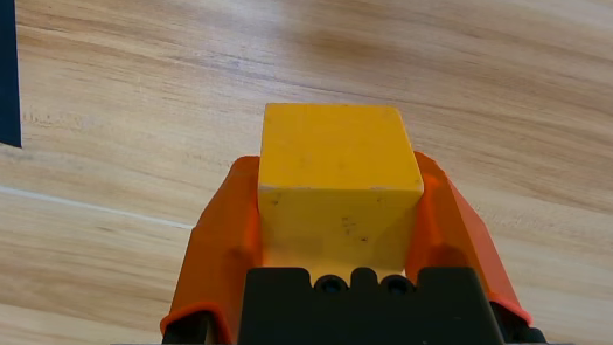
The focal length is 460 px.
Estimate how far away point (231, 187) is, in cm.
12.2
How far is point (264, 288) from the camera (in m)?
0.076
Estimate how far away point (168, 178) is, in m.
0.250
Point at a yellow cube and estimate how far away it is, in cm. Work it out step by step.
Pixel: (341, 185)
Edge pixels: (258, 192), (422, 192)
Size in the image = 422 - 258 = 164 px
Real size ≈ 4.0 cm
Distance from the camera = focal length × real size / size in the image = 460 × 4.0 / 164 = 11.2 cm
